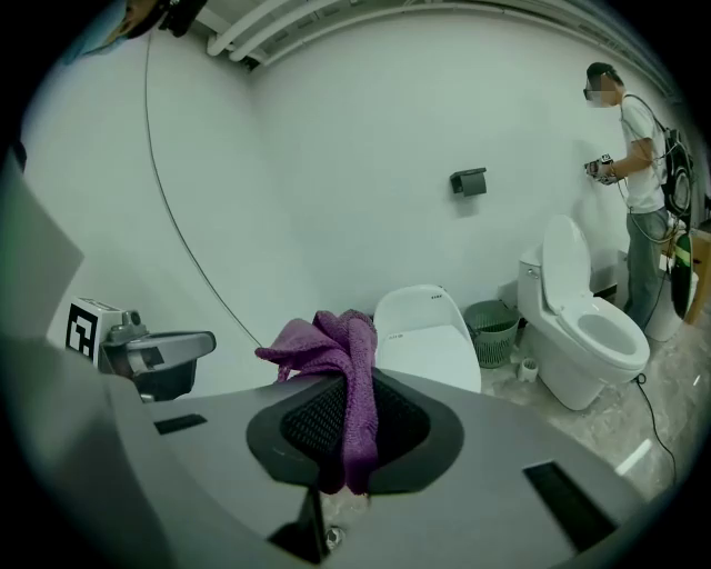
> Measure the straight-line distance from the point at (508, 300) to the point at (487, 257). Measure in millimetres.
366
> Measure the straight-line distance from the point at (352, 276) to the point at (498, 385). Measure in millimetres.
1122
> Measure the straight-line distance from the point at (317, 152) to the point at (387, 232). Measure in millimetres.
684
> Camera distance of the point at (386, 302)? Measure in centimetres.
79.2
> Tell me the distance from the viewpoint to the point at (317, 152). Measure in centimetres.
88.9
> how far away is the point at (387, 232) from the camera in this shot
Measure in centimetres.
98.4
